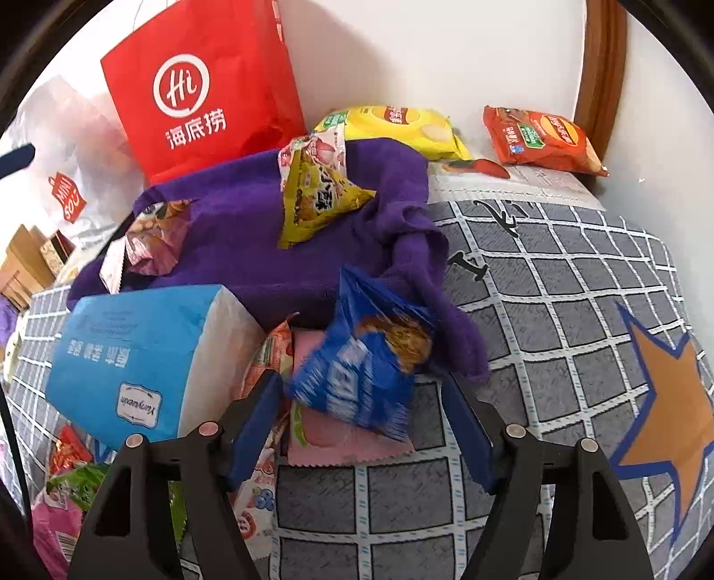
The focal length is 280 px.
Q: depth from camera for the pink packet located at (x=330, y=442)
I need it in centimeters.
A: The pink packet located at (x=330, y=442) sits about 11.4 cm away.
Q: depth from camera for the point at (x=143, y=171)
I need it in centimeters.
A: The point at (x=143, y=171) sits about 28.3 cm away.
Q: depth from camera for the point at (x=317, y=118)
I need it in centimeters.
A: The point at (x=317, y=118) sits about 33.4 cm away.
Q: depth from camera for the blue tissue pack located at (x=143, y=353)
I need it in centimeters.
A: The blue tissue pack located at (x=143, y=353) sits about 8.7 cm away.
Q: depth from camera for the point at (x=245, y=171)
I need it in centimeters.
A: The point at (x=245, y=171) sits about 26.7 cm away.
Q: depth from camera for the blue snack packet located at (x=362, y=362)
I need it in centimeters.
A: The blue snack packet located at (x=362, y=362) sits about 10.5 cm away.
